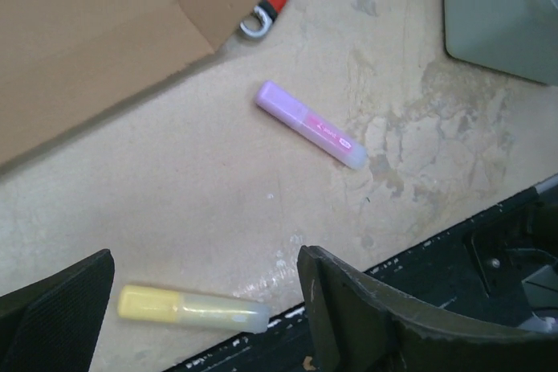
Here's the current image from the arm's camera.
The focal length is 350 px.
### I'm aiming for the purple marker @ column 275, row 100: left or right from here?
Right.

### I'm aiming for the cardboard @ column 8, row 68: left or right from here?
Left.

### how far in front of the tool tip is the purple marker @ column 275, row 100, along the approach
Approx. 17 cm.

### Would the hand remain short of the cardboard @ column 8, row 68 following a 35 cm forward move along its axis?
No.

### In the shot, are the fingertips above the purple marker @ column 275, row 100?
No.

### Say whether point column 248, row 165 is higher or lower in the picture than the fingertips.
Higher.

